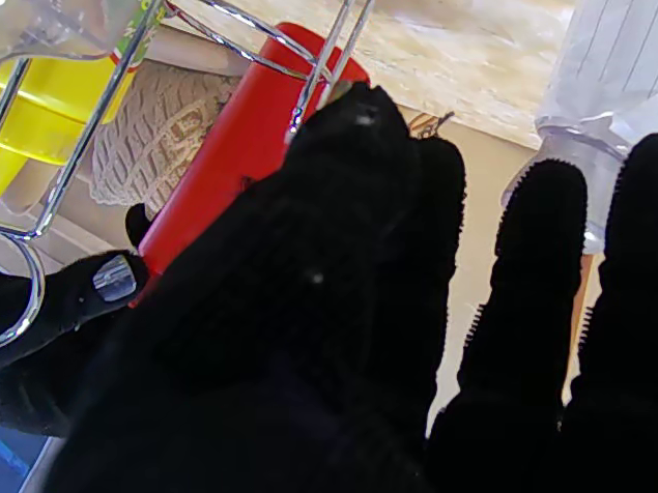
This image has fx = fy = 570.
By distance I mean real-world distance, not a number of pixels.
Q1. Can you estimate how far the spot at pixel column 489, row 177 is from the spot at pixel column 588, row 112?
A1. The straight-line distance between the spot at pixel column 588, row 112 and the spot at pixel column 489, row 177 is 333 mm.

Q2. Give me the depth of the spot at pixel column 489, row 177.
A2. From the lens, the spot at pixel column 489, row 177 is about 481 mm away.

Q3. How far away from the viewer does the spot at pixel column 60, row 368 sit?
A3. Measured from the camera, the spot at pixel column 60, row 368 is 262 mm away.

Q4. Okay, the spot at pixel column 223, row 321 versus the spot at pixel column 575, row 102: which one's closer to the camera?
A4. In the comparison between the spot at pixel column 223, row 321 and the spot at pixel column 575, row 102, the closer to the camera is the spot at pixel column 223, row 321.

Q5. What's the distance from my viewpoint to the spot at pixel column 249, row 287?
A5. The spot at pixel column 249, row 287 is at a depth of 64 mm.

Q6. What's the camera's distance to the spot at pixel column 481, row 282?
A6. Relative to the camera, the spot at pixel column 481, row 282 sits at a depth of 464 mm.

Q7. Let me check the distance from the spot at pixel column 60, row 368 to the spot at pixel column 249, row 287.
A7. The distance separating the spot at pixel column 60, row 368 and the spot at pixel column 249, row 287 is roughly 226 mm.

